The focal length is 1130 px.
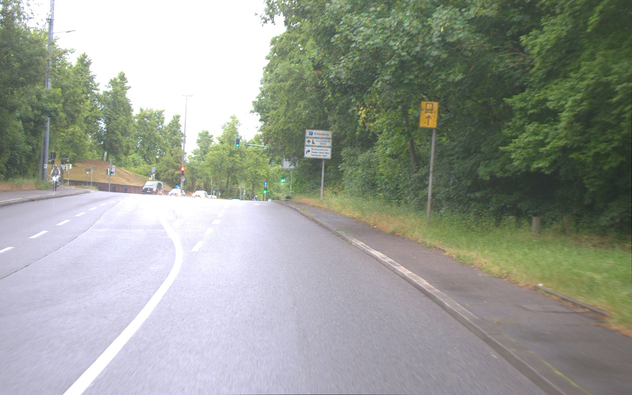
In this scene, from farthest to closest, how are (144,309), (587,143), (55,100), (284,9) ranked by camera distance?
(55,100), (284,9), (587,143), (144,309)

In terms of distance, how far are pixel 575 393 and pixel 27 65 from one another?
59664mm

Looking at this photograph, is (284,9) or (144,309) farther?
(284,9)

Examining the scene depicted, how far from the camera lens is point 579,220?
82.5 feet

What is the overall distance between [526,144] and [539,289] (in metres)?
9.45

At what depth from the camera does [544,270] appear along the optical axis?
1561 cm

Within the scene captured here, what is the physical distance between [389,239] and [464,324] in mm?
13273

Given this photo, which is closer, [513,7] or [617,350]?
[617,350]

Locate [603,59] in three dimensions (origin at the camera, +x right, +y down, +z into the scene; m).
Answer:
(5.69, -2.61, 22.15)

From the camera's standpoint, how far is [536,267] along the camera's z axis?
15.9 meters

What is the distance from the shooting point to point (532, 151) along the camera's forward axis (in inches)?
924

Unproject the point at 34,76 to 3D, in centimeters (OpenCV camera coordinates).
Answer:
(-1550, -646, 6255)

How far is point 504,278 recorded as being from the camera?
1619 cm

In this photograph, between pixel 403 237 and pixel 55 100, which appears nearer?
pixel 403 237

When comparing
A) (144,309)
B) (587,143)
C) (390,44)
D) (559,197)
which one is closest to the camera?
(144,309)

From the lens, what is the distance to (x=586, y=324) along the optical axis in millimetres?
11200

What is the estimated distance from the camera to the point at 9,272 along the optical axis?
53.6 feet

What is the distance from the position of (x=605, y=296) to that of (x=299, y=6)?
59.8 feet

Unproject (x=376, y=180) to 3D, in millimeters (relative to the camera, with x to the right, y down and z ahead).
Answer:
(2604, -523, 46765)

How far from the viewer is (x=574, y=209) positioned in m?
26.1

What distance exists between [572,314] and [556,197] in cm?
1559

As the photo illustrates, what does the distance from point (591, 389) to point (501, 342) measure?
7.72 feet

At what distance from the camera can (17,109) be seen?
65.7 m
